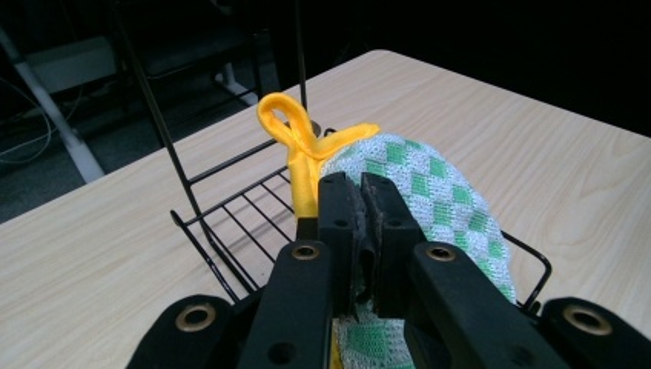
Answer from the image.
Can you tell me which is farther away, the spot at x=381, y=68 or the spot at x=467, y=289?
spot at x=381, y=68
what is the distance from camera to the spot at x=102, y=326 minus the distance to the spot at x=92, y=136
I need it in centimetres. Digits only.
-133.2
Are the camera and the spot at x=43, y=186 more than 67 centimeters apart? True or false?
True
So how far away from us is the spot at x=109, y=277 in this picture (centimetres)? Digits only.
24.8
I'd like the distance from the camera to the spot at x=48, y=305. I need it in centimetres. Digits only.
23.2
